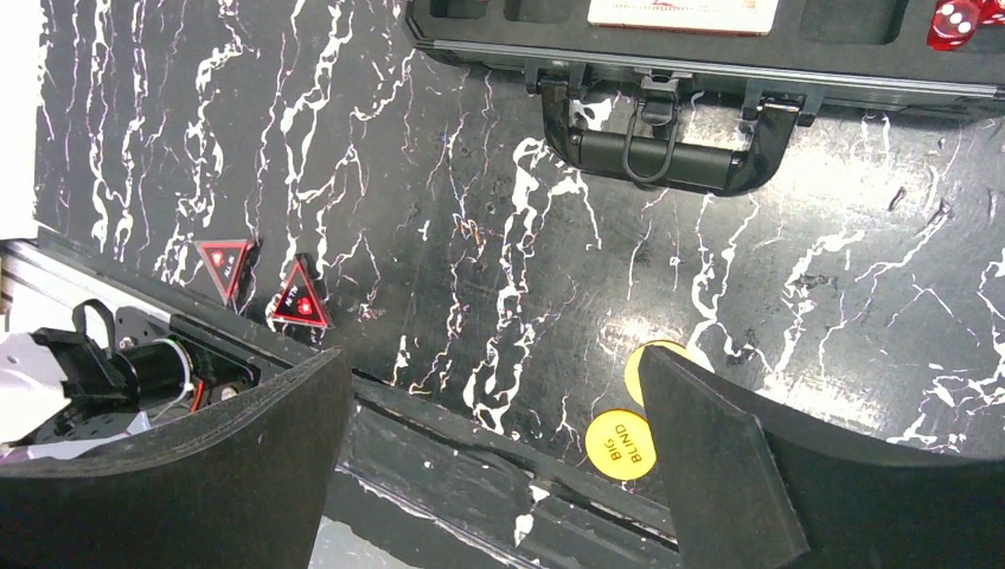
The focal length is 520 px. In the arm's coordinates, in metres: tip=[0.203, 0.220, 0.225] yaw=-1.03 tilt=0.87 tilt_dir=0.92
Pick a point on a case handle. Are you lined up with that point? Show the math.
Case handle: pixel (670, 148)
Going straight down, the gripper lands at: (624, 291)
Offset right in the image ≈ 0.030 m
Offset up in the image ≈ 0.087 m
Image right, in the arm's axes = (cos(yaw), sin(yaw)) = (cos(-1.03), sin(-1.03)) = (0.515, -0.857)
Image up, in the arm's axes = (-sin(yaw), cos(yaw)) = (0.857, 0.515)
Move = offset right × image right + offset up × image up = 0.030 × (0.515, -0.857) + 0.087 × (0.857, 0.515) = (0.090, 0.019) m
New position = tip + move = (0.203, 0.220) + (0.090, 0.019) = (0.293, 0.239) m
Length of the move = √(0.090² + 0.019²) = 0.092 m
Lined up (within 0.02 m)? 0.092 ≥ 0.02, so no
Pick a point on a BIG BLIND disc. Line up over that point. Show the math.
BIG BLIND disc: pixel (620, 443)
Going straight down, the gripper lands at: (624, 291)
Offset right in the image ≈ -0.001 m
Offset up in the image ≈ -0.105 m
Image right, in the arm's axes = (cos(yaw), sin(yaw)) = (cos(-1.03), sin(-1.03)) = (0.515, -0.857)
Image up, in the arm's axes = (-sin(yaw), cos(yaw)) = (0.857, 0.515)
Move = offset right × image right + offset up × image up = -0.001 × (0.515, -0.857) + (-0.105) × (0.857, 0.515) = (-0.090, -0.053) m
New position = tip + move = (0.203, 0.220) + (-0.090, -0.053) = (0.113, 0.167) m
Length of the move = √((-0.090)² + (-0.053)²) = 0.104 m
Already lined up (within 0.02 m)? 0.104 ≥ 0.02, so no
